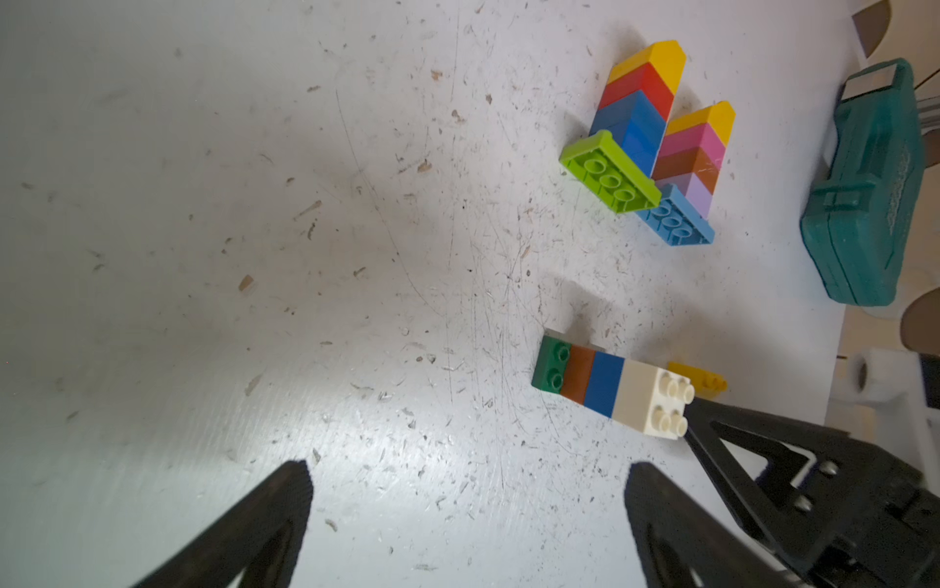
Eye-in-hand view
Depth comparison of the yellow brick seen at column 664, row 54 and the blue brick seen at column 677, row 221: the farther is the blue brick.
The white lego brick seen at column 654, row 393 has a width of 3.5 cm.
